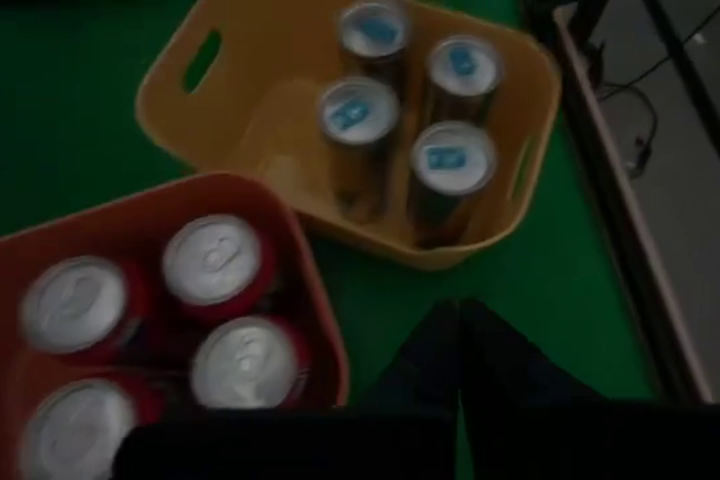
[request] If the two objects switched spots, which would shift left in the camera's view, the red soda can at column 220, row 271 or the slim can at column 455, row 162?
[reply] the slim can
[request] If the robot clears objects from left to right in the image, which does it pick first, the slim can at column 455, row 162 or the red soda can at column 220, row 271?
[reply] the red soda can
